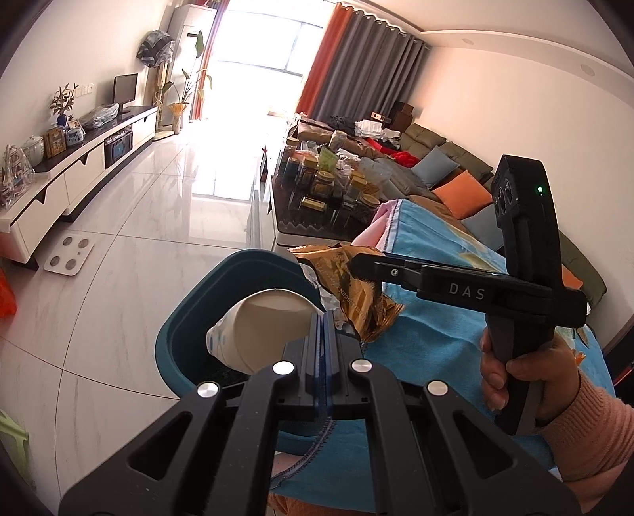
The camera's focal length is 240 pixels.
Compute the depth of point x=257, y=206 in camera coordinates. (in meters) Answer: ~1.61 metres
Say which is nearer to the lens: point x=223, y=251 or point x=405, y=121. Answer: point x=223, y=251
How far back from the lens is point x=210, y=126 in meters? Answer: ~2.69 metres
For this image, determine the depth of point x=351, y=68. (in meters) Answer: ~2.58 metres
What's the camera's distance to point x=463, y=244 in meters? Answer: ~0.41 metres
